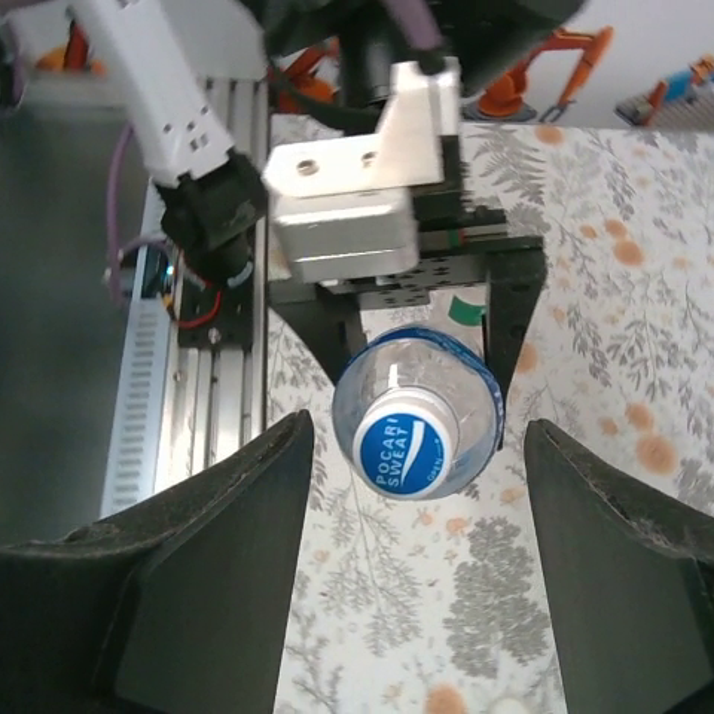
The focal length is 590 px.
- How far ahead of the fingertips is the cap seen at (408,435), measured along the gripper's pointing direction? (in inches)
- About 0.4 inches.
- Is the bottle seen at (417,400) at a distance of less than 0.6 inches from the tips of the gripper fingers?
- No.
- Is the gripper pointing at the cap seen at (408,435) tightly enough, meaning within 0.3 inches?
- No.
